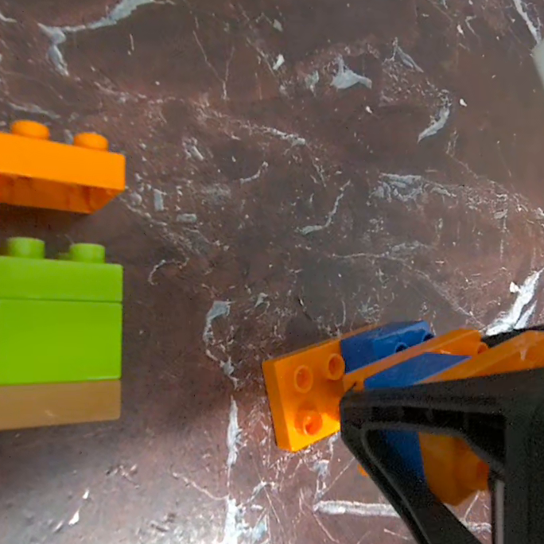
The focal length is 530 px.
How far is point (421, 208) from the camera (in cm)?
26.5
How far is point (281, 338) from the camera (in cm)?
21.1
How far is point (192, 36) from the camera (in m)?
0.203
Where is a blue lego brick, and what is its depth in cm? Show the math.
Pixel: (386, 340)
Edges: (342, 356), (429, 326)
Span in the image = sqrt((429 - 342)**2 + (356 - 326)**2) = 92 px
Real span ~ 3.6 cm
Distance = focal length * real span / span in the image = 530 * 3.6 / 92 = 20.7 cm
